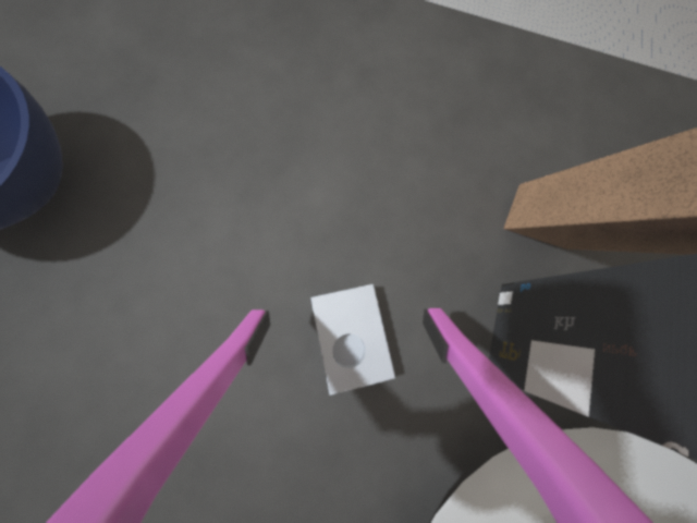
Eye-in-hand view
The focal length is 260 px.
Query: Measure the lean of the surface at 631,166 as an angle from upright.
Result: 0°.
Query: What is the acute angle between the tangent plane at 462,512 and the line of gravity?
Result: 70°.
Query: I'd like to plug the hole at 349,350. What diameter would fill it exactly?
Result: 21mm.
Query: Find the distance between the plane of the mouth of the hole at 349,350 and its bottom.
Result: 9mm.
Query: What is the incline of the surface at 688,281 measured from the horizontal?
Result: 90°.
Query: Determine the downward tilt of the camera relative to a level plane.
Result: 78°.
